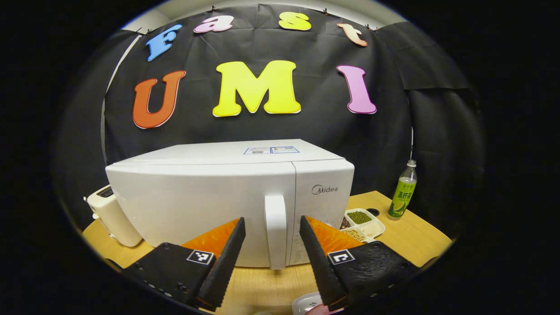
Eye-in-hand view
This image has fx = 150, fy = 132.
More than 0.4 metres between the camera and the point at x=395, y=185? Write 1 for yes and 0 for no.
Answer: 1
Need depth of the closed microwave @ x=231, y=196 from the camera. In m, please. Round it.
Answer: 0.14 metres
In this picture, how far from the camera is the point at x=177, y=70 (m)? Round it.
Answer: 0.40 metres
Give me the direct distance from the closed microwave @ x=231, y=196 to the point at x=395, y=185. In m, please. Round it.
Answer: 0.82 metres
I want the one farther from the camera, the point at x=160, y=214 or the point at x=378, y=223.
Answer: the point at x=378, y=223
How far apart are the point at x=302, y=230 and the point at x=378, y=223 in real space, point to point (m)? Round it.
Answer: 0.31 metres
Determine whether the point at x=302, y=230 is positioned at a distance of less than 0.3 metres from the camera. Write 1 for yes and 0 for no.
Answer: 1
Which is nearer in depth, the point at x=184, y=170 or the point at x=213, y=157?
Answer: the point at x=184, y=170
